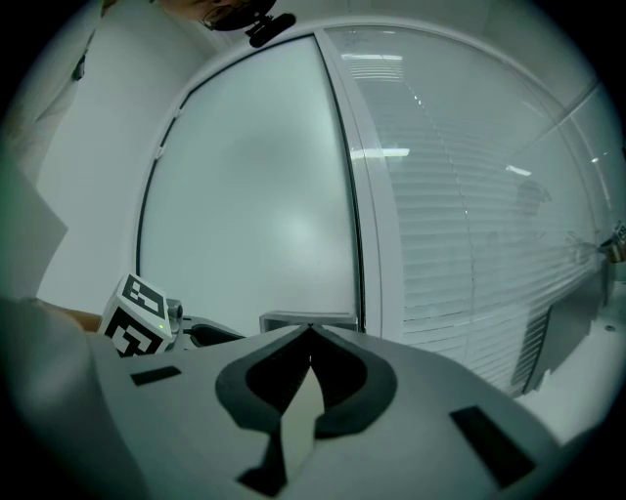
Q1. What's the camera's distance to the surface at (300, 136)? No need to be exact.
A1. About 27 centimeters from the camera.

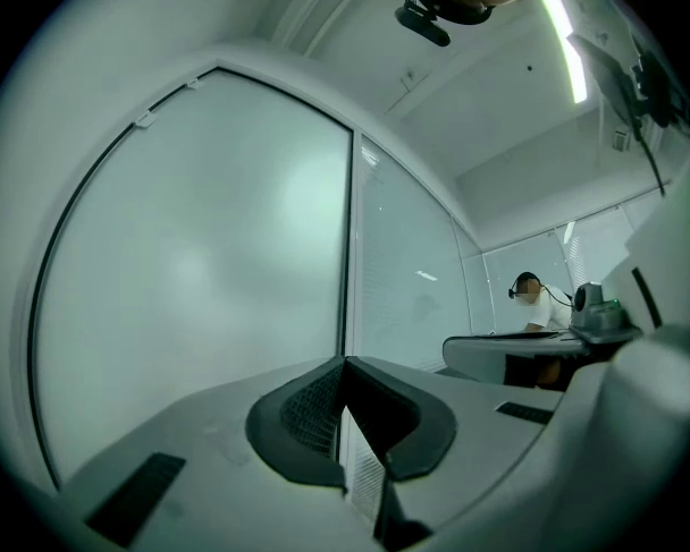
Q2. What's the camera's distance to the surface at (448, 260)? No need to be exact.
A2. About 117 centimeters from the camera.

